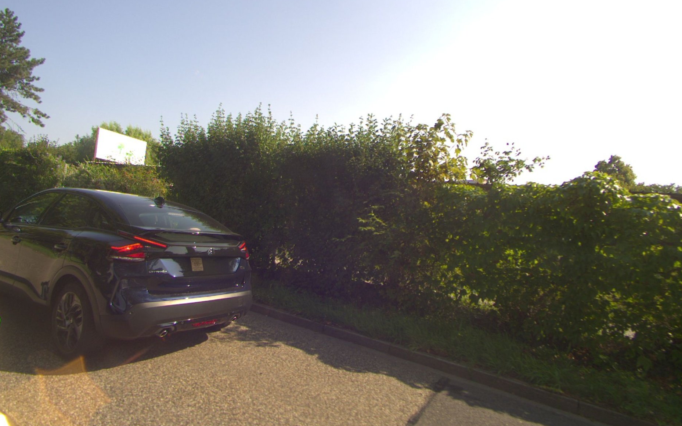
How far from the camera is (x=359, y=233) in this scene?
586cm

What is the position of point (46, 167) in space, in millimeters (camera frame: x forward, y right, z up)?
(12988, -10544, 1572)

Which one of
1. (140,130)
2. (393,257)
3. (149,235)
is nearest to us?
(149,235)

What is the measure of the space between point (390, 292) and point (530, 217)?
2.27 m

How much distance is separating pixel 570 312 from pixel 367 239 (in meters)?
2.91

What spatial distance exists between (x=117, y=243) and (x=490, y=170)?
4579mm

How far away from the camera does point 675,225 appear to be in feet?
13.6

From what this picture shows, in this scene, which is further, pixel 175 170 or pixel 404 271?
pixel 175 170

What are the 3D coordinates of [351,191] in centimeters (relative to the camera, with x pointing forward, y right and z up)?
(614, 17, 35)

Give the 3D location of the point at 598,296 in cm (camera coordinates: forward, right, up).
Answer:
(439, 313, -98)

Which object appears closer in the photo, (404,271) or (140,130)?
(404,271)

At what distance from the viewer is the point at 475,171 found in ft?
17.2

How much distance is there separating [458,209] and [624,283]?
216 centimetres

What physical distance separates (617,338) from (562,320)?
1.92ft

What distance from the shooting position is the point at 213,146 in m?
7.76

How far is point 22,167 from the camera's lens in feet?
43.6

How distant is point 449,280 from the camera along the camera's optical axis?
534 centimetres

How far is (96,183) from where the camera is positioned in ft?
33.4

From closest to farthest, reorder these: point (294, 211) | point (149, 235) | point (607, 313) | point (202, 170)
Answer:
point (149, 235) < point (607, 313) < point (294, 211) < point (202, 170)

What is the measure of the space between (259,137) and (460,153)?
13.1 feet

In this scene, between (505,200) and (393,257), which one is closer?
(505,200)

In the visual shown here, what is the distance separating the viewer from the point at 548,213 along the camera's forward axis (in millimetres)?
4734

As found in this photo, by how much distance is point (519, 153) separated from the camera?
16.1ft
